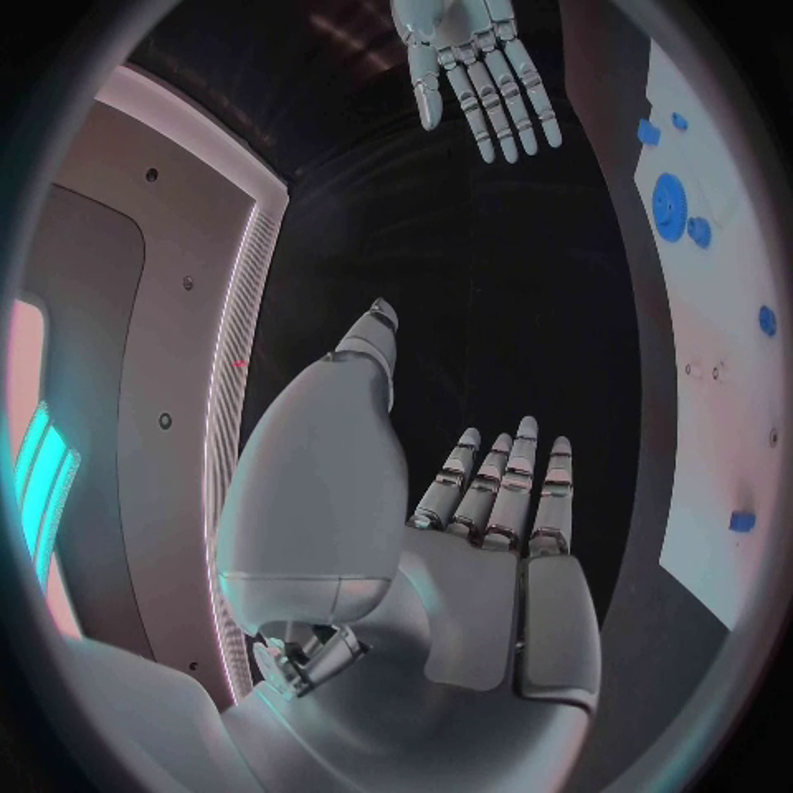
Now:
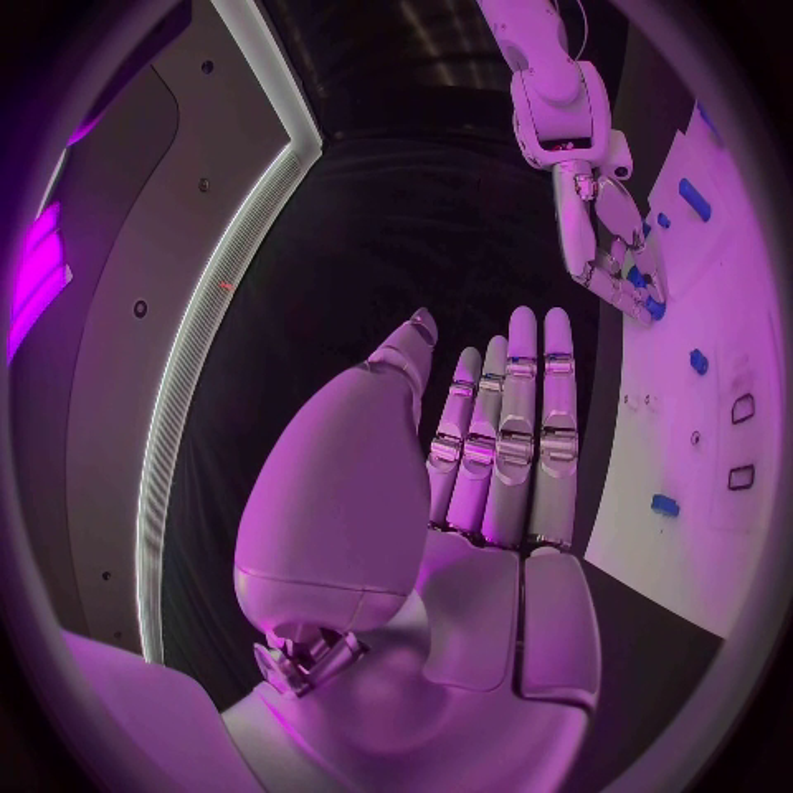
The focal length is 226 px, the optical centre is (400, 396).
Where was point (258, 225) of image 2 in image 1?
[251, 294]
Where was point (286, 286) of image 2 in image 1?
[293, 343]
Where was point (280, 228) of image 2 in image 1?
[272, 288]
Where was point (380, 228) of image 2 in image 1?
[366, 247]
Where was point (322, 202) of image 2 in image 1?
[304, 245]
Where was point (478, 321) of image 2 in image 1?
[490, 302]
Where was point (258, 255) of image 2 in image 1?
[260, 322]
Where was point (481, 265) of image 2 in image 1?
[478, 240]
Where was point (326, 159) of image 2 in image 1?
[295, 201]
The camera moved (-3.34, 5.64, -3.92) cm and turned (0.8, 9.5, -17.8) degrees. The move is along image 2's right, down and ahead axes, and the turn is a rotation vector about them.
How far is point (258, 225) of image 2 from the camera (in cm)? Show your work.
Same point in image 1: (251, 294)
Lens distortion: too large to triangulate
Estimated depth: about 101.4 cm
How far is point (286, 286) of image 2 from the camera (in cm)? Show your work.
Same point in image 1: (293, 343)
Lens distortion: too large to triangulate
Estimated depth: about 88.9 cm
